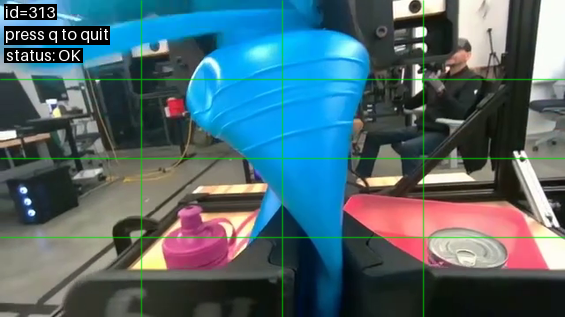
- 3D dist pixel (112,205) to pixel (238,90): 3.6 m
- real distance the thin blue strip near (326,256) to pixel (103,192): 4.1 m
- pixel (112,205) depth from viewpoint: 3.1 m
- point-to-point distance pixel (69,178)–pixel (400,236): 3.7 m
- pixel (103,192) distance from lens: 3.5 m
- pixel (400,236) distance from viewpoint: 0.5 m
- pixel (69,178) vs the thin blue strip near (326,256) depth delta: 3.1 m
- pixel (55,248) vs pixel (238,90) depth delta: 2.2 m
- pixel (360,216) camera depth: 0.5 m
